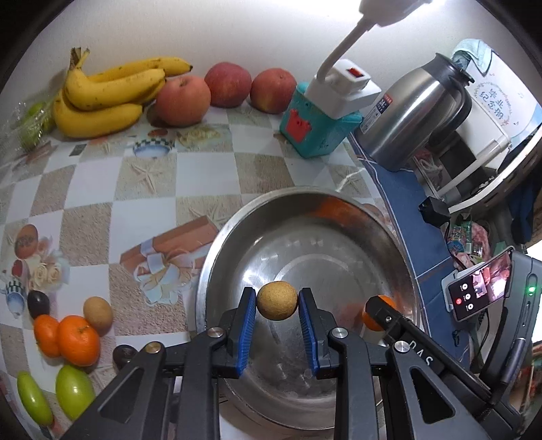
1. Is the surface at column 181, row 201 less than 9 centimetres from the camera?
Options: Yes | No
No
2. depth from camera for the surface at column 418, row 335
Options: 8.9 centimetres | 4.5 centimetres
8.9 centimetres
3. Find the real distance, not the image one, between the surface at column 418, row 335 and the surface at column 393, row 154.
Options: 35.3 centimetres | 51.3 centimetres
35.3 centimetres
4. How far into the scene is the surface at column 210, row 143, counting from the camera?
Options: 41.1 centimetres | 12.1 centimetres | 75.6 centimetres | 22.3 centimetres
22.3 centimetres
